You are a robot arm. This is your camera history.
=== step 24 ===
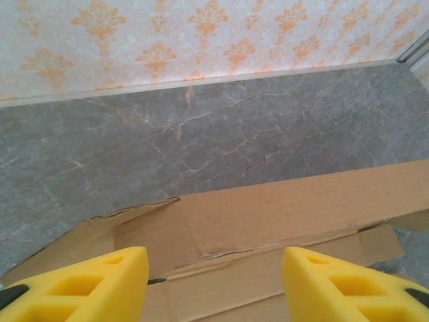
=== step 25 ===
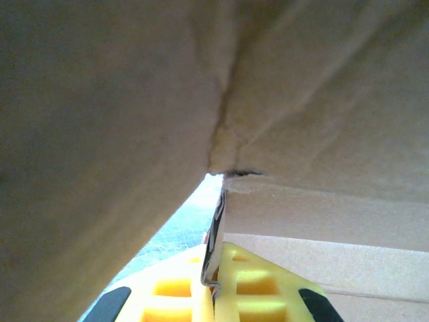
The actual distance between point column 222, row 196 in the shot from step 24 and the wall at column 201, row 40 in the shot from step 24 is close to 29.1 centimeters.
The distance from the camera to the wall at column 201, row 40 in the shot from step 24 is 39.2 centimeters.
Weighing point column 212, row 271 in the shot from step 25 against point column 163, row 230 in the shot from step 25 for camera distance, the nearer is point column 212, row 271 in the shot from step 25.
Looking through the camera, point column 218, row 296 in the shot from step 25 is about 6.1 centimeters away.
